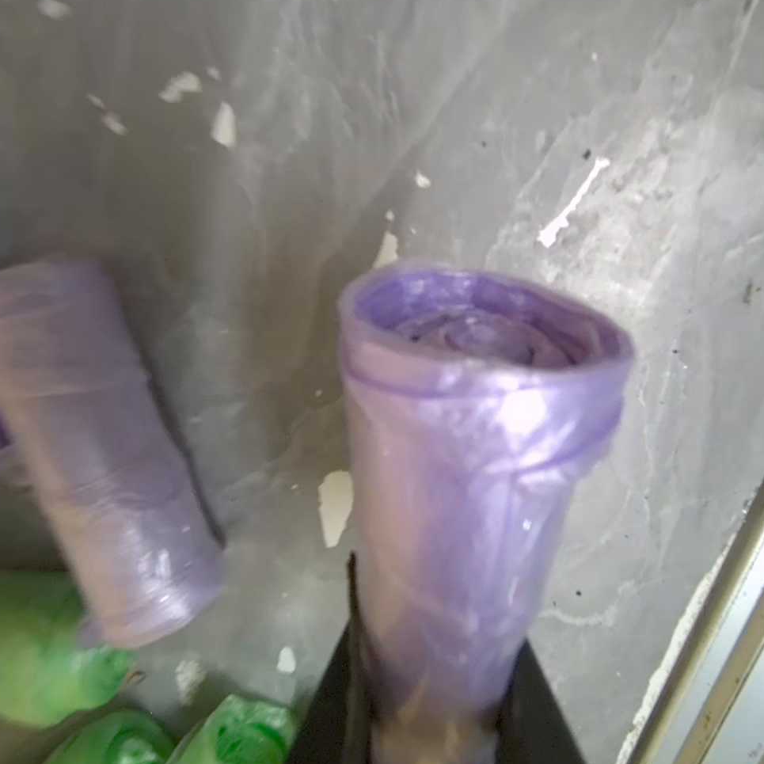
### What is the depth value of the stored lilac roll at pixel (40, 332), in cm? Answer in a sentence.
Measured from the camera, the stored lilac roll at pixel (40, 332) is 12.4 cm away.

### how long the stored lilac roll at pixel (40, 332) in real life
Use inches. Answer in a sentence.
Along its longest axis, the stored lilac roll at pixel (40, 332) measures 3.9 in.

